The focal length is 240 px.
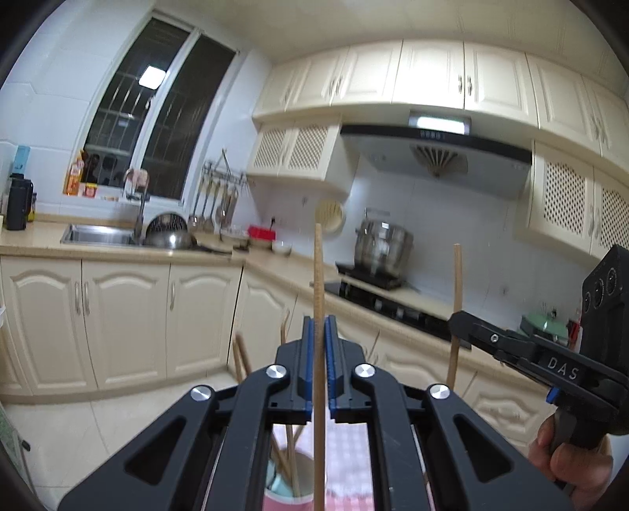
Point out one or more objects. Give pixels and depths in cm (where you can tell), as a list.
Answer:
- pink cup (293, 491)
- checkered desk (350, 444): 34.5 cm

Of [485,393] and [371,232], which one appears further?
[371,232]

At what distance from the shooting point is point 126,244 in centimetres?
93.3

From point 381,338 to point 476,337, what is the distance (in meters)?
0.77

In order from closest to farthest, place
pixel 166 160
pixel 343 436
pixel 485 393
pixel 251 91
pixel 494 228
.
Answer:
pixel 343 436, pixel 485 393, pixel 494 228, pixel 166 160, pixel 251 91

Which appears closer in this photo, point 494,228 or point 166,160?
point 494,228

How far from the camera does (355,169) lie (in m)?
1.53

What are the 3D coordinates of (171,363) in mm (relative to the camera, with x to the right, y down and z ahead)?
(-783, 541, 1049)

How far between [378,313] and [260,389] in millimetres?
932

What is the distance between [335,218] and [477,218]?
0.91 metres

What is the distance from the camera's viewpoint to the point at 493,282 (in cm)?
106.7

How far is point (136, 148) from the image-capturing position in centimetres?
108.1

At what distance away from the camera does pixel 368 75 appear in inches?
40.69

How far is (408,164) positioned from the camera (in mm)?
1218

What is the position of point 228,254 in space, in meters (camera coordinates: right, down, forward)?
(-0.462, -0.041, 1.211)

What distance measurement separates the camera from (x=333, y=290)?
113.3cm

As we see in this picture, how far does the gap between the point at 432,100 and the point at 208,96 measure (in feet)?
4.85

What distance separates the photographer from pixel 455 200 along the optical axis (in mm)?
1201
